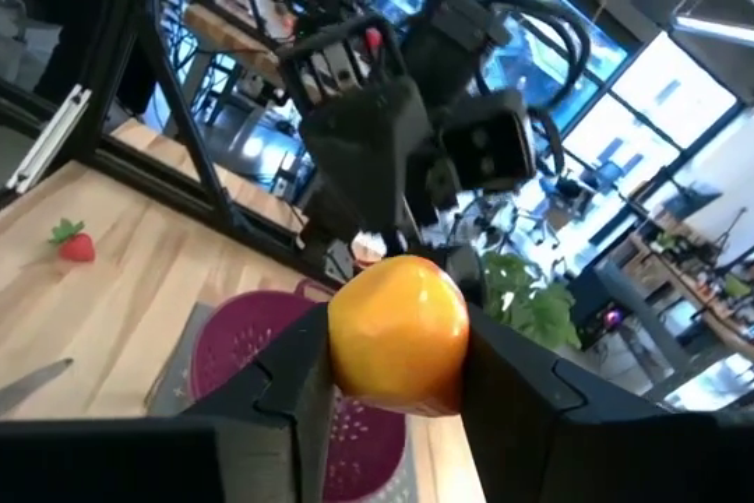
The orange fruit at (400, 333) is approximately 2.7 centimeters in width.
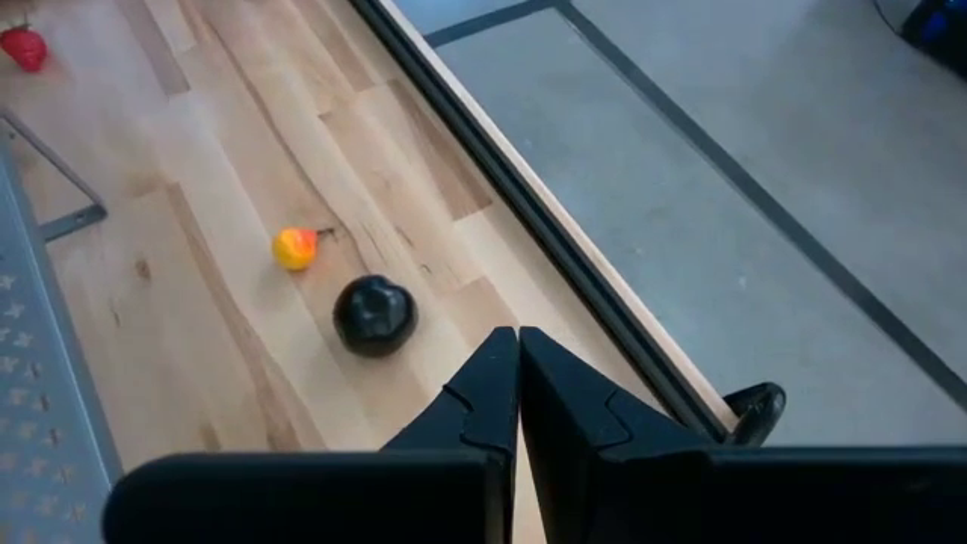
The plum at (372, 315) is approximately 5.6 centimeters in width.
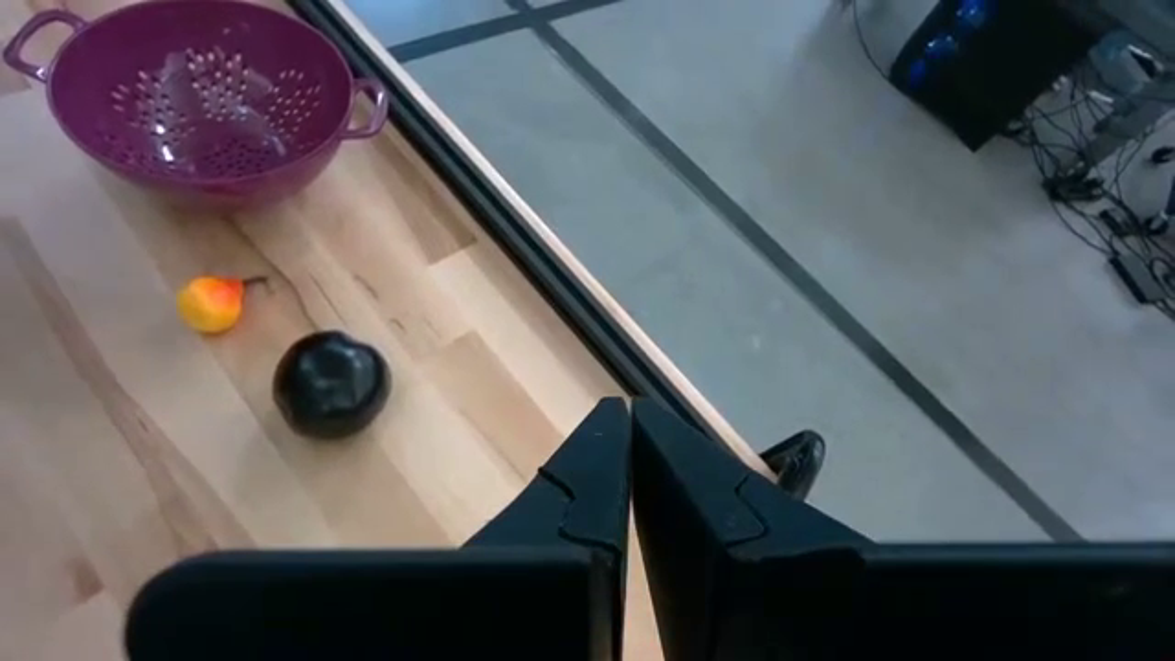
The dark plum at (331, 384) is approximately 5.6 centimeters in width.
